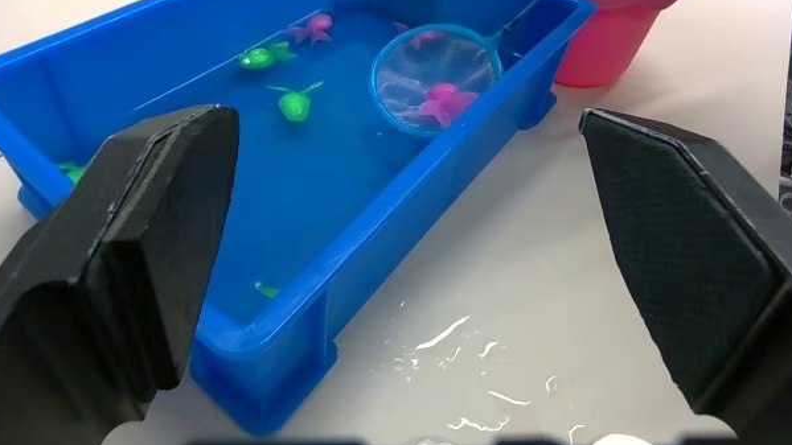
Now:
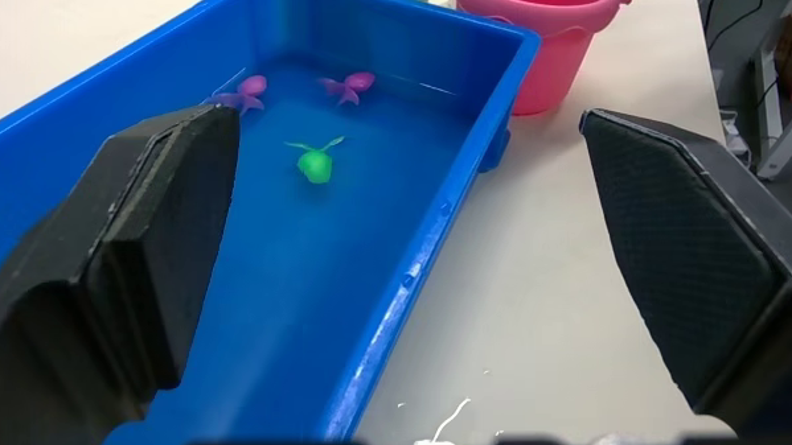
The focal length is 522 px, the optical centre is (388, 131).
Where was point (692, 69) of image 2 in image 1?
[766, 69]
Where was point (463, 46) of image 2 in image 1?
[522, 8]
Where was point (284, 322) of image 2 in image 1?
[315, 217]
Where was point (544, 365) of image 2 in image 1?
[539, 298]
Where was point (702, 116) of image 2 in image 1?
[765, 115]
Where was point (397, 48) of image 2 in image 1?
[460, 4]
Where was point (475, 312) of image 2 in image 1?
[485, 242]
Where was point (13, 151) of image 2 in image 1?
[119, 38]
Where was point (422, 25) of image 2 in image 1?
out of view
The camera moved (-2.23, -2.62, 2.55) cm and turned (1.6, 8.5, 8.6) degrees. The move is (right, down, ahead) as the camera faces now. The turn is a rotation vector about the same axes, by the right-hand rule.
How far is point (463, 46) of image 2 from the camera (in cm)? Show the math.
Match in image 1: (522, 8)
Lens distortion: small
Without the rotation = (522, 8) rotated by (-1.6, -8.5, -8.6) degrees = (424, 14)
Parallax in x = 424 − 463 = -39 px
Pixels from centre = 424 − 388 = 36 px
Depth = (focal length × move right − pixels from centre × move ahead) / parallax = (522 × (-2.23) − 36 × 2.55) / (-39) = (-1164.06 − 91.8) / (-39) = -1255.86 / (-39) = 32.2 cm
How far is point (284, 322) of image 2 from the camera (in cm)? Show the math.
Match in image 1: (315, 217)
Lens distortion: small
Without the rotation = (315, 217) rotated by (-1.6, -8.5, -8.6) degrees = (249, 251)
Parallax in y = 251 − 322 = -71 px
Pixels from centre = 251 − 131 = 120 px
Depth = (focal length × move down − pixels from centre × move ahead) / parallax = (522 × (-2.62) − 120 × 2.55) / (-71) = (-1367.64 − 306) / (-71) = -1673.64 / (-71) = 23.6 cm
